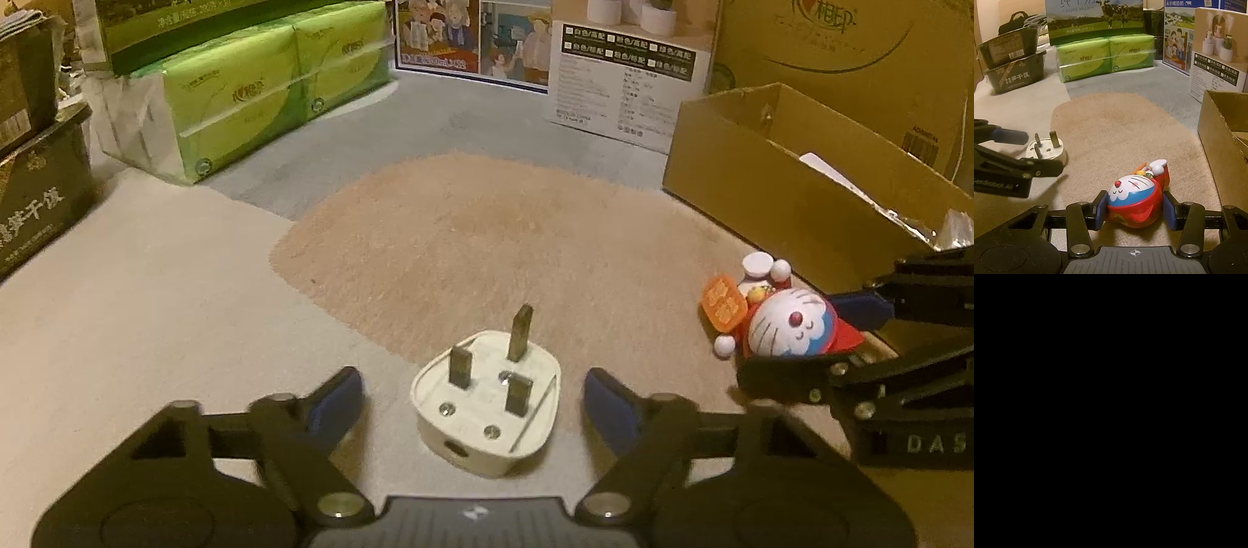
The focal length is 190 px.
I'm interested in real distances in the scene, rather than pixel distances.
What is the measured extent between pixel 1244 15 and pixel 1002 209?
1.265ft

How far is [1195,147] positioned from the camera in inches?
8.75

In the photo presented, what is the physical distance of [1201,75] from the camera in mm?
295

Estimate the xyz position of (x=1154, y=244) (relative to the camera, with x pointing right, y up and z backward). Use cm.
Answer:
(3.4, -9.0, -13.4)

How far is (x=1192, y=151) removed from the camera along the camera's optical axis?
218 mm

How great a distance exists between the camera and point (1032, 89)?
1.497ft

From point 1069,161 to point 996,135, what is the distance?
103mm

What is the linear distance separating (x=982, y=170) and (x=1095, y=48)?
0.40 m

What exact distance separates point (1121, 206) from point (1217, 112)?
0.441 feet

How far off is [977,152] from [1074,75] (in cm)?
36.8

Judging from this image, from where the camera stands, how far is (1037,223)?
0.234 feet

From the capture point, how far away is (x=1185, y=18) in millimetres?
370

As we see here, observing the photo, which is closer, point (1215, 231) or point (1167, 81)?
point (1215, 231)

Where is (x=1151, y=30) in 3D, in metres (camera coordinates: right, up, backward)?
(0.116, 0.342, -0.515)

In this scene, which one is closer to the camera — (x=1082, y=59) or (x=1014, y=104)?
(x=1014, y=104)

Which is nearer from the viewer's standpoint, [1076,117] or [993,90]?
[1076,117]

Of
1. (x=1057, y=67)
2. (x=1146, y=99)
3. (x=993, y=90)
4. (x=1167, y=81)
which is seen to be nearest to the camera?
(x=1146, y=99)

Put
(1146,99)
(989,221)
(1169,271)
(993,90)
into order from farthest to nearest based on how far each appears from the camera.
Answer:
(993,90), (1146,99), (989,221), (1169,271)

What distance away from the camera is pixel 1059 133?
276mm

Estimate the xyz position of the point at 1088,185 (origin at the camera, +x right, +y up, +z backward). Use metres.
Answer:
(-0.025, -0.051, -0.193)

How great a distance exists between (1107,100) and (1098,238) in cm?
25.2

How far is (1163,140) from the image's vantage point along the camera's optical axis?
240 mm

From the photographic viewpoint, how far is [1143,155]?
0.726 ft
